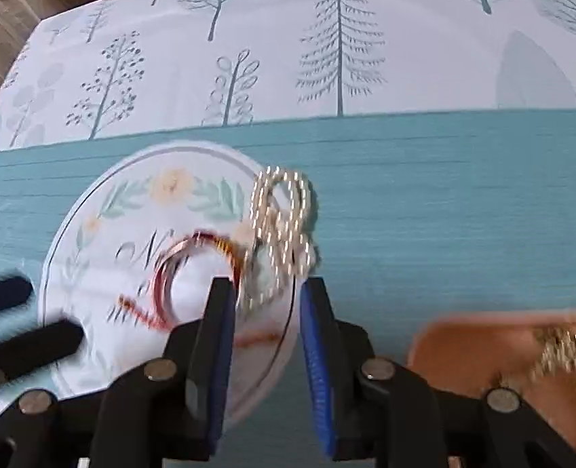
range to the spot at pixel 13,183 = 0.33 m.
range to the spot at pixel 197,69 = 0.30 m.
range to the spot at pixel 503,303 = 0.19 m.
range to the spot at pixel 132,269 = 0.26 m.
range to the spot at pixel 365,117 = 0.25 m.
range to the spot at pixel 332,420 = 0.07 m.
